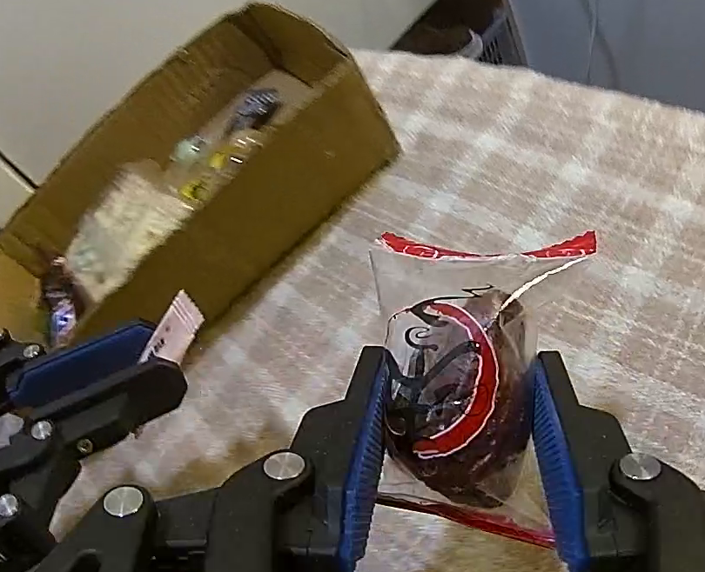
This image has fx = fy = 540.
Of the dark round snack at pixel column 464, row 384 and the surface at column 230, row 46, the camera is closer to the dark round snack at pixel column 464, row 384.
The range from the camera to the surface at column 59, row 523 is 25.9 cm.
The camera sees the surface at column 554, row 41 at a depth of 71.9 cm.
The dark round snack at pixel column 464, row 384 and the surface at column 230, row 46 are 33.3 cm apart.
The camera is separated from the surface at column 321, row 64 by 29.6 cm.
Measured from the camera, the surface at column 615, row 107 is 22.7 cm away.
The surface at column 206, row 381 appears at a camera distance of 26.0 cm.
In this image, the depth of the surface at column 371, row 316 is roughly 23.3 cm.
